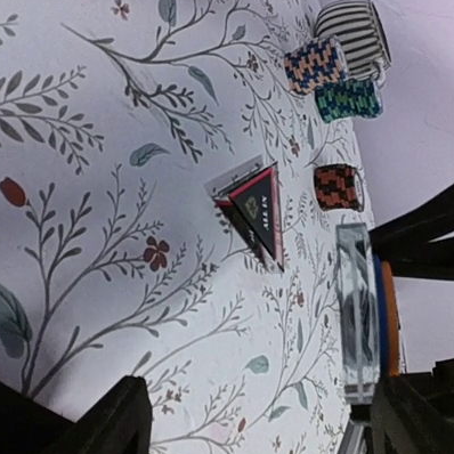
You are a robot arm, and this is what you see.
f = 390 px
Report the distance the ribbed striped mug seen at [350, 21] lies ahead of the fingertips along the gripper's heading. I'd say 377 mm.
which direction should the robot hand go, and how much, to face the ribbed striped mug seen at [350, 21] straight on That's 98 mm to the right and 97 mm up.
